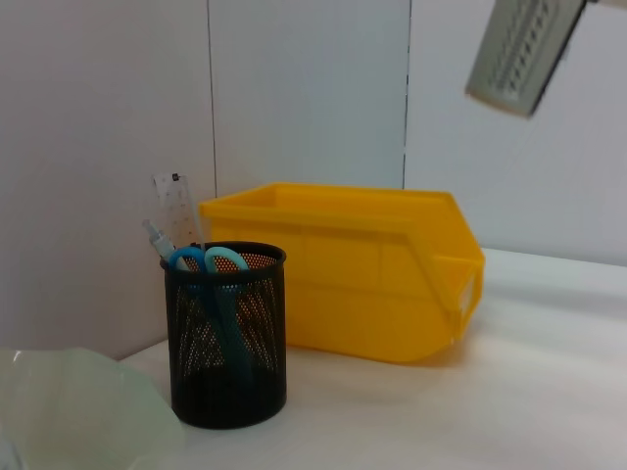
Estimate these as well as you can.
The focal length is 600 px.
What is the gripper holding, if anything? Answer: The gripper doesn't appear to be holding anything.
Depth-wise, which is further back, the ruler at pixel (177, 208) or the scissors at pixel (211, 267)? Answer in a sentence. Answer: Ranking the ruler at pixel (177, 208) and the scissors at pixel (211, 267) by depth, the farther comes out as the ruler.
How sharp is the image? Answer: Slightly soft and blurry
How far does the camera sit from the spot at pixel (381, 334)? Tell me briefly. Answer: The depth of the spot at pixel (381, 334) is 465mm.
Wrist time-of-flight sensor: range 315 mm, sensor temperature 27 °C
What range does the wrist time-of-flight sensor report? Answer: The sensor reports a range of 315 mm.
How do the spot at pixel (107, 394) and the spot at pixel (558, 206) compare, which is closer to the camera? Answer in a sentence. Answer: Weighing the spot at pixel (107, 394) against the spot at pixel (558, 206) for camera distance, the nearer is the spot at pixel (107, 394).
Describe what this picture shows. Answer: A black mesh holder with scissors and a clear ruler stands beside a yellow plastic bin on a white surface, in front of a pale wall.
